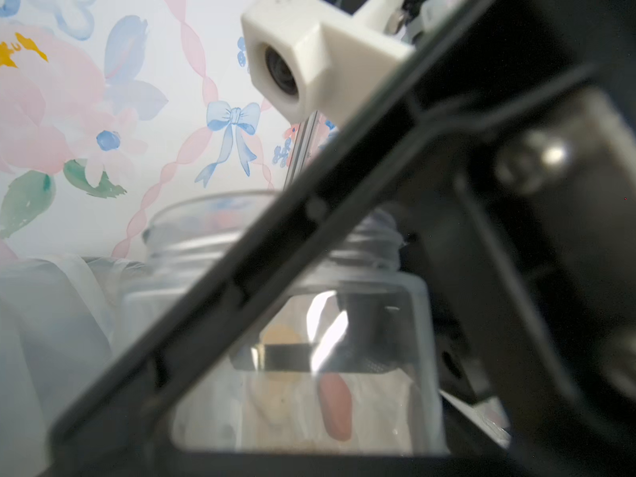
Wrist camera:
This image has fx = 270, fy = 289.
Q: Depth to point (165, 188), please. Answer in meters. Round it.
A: 0.46 meters
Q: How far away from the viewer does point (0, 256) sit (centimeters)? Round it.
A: 30 centimeters
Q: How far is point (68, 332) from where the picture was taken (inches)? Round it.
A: 8 inches
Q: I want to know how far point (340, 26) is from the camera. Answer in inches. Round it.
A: 3 inches
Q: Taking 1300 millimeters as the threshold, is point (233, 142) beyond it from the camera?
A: Nope
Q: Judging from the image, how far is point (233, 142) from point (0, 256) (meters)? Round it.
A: 0.40 meters
